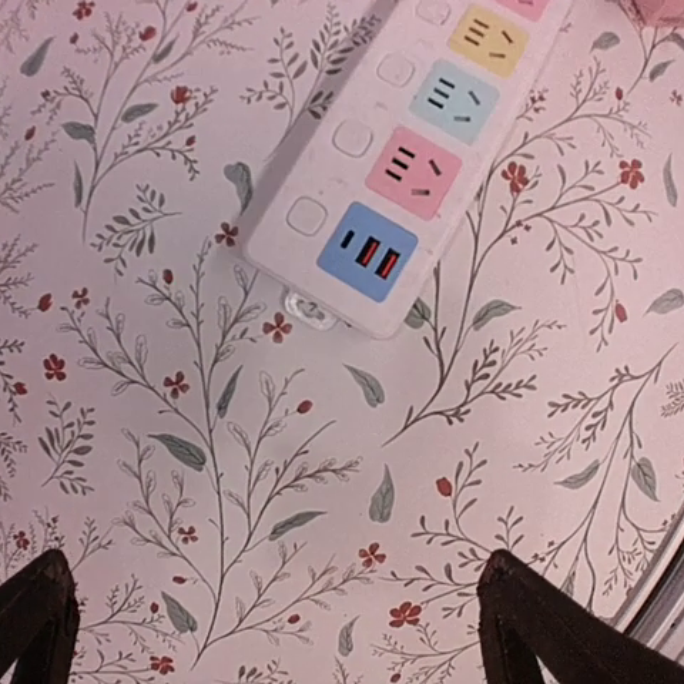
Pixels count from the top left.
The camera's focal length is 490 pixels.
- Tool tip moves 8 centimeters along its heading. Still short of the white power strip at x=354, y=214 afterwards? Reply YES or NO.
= YES
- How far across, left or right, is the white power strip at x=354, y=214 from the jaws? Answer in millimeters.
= right 34
